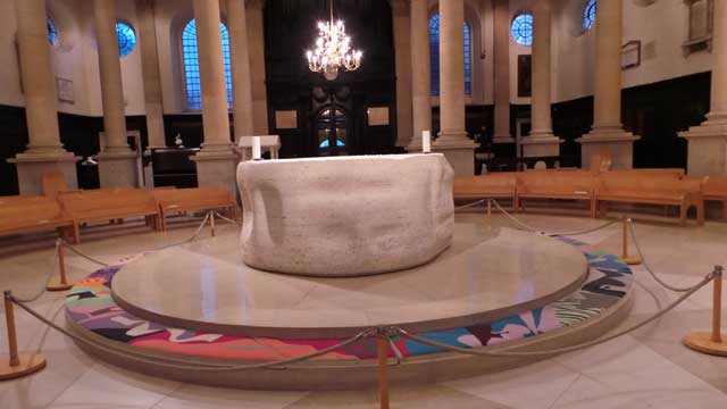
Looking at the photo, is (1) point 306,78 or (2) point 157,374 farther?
(1) point 306,78

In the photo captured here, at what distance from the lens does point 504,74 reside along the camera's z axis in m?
23.0

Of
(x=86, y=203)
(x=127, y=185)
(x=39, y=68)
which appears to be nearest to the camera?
(x=86, y=203)

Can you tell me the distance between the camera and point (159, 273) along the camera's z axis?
590 centimetres

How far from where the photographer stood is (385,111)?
2230 cm

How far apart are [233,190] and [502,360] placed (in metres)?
9.93

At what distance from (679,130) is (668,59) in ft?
7.74

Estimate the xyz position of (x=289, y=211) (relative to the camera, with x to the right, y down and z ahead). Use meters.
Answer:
(-0.78, 0.08, 5.30)

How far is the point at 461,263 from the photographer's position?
5820mm

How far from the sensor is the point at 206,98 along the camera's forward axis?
12.2 metres

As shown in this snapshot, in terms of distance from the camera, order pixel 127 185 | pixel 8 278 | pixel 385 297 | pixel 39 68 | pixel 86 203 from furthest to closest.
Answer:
pixel 127 185 > pixel 39 68 > pixel 86 203 > pixel 8 278 > pixel 385 297

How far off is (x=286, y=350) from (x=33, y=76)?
11960 mm

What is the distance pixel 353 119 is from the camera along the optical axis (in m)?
22.4

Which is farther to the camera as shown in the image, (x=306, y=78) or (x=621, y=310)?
(x=306, y=78)

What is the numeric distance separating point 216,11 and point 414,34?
267 inches

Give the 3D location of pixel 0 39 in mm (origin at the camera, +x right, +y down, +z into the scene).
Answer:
(-12534, -5708, 17531)

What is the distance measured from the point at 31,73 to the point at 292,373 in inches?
481

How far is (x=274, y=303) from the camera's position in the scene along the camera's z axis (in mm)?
4562

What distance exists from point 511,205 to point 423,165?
7.89m

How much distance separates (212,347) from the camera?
386 centimetres

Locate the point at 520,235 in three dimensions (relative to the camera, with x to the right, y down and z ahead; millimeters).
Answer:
(2300, 457, 7422)

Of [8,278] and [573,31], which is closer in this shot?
[8,278]

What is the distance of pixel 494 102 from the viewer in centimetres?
2341
